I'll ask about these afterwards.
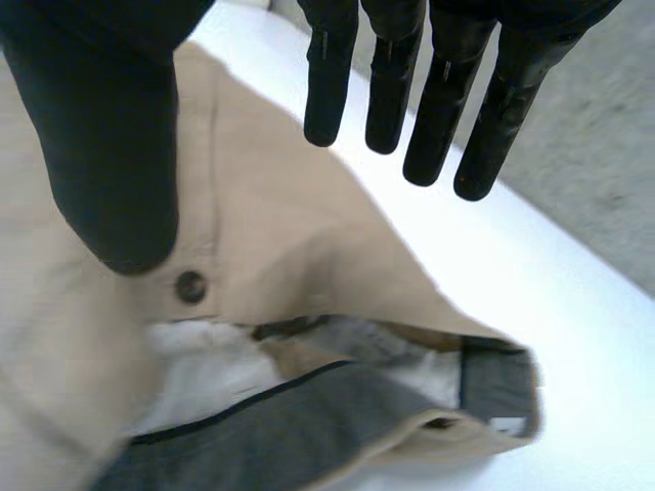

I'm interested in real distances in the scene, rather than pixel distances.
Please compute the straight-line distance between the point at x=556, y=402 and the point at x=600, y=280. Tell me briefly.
About 24.2cm.
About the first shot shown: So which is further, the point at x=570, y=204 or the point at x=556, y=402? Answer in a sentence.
That's the point at x=570, y=204.
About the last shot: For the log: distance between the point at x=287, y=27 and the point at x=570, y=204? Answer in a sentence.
I'd say 63.8cm.
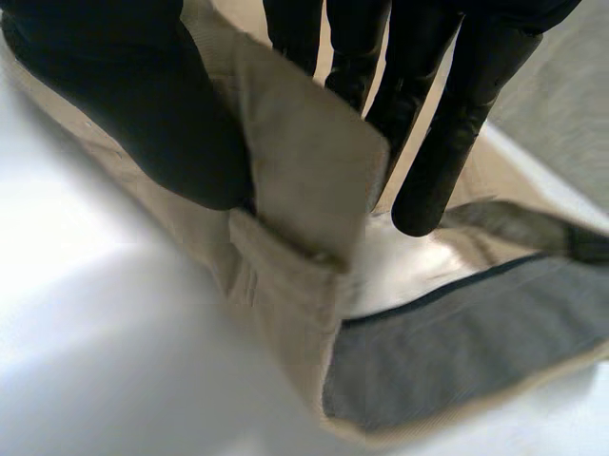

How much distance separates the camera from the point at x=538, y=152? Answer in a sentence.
I'd estimate 62.5cm.
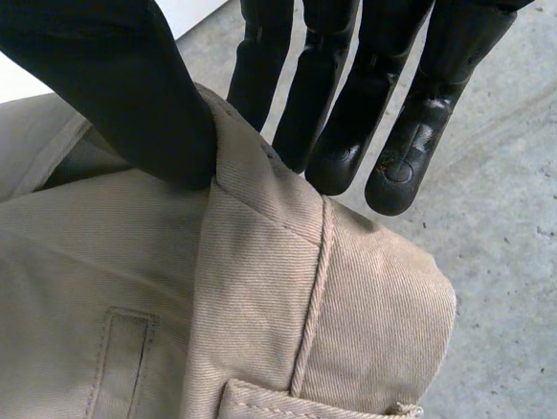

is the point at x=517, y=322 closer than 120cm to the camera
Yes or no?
Yes.
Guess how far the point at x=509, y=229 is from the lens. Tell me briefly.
About 59.8cm.
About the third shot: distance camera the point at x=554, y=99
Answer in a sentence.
The point at x=554, y=99 sits about 59.8cm away.
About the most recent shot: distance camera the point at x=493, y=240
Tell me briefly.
60.3cm, roughly.
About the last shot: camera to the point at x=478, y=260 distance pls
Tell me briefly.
About 60.5cm.
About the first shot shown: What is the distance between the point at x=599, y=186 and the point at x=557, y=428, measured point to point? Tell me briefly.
Best guess: 36.4cm.
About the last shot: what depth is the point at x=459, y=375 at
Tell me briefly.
Approximately 58.4cm.
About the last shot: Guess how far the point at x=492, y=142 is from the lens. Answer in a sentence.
The camera is 62.5cm from the point at x=492, y=142.
